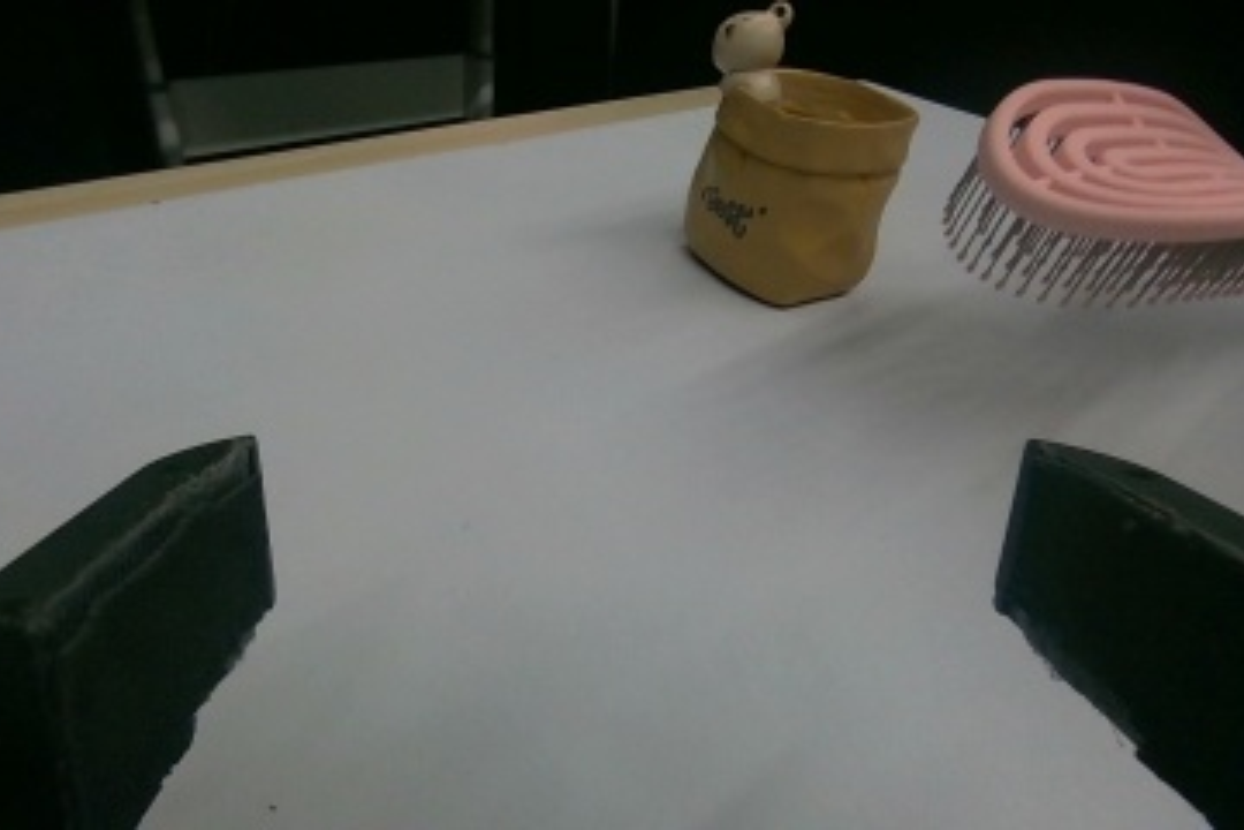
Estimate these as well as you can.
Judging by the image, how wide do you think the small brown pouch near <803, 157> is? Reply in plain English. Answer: To fit around the small brown pouch near <803, 157>, the fingers should spread 7.4 cm.
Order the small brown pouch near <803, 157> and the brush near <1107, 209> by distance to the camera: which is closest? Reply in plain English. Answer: Of the two, the small brown pouch near <803, 157> and the brush near <1107, 209>, the one nearest the camera is the brush.
